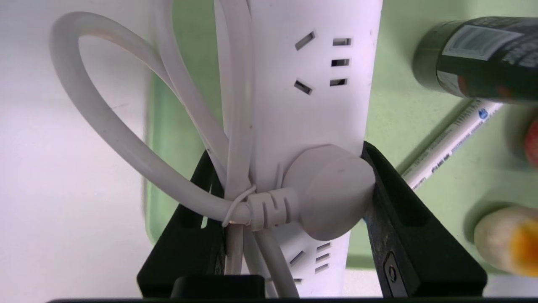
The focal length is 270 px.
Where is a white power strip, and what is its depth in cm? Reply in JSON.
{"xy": [314, 34], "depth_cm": 8.7}
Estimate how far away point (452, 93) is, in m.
0.17
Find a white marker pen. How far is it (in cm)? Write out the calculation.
Position in the image: (477, 114)
Opposite edges: (443, 132), (458, 147)
Size in the image = √((458 - 443)² + (147 - 132)²) = 21 px
Actual size ≈ 1.6 cm
Distance = focal length × actual size / size in the image = 270 × 1.6 / 21 = 20.6 cm
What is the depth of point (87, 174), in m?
0.20
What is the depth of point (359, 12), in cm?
8.9
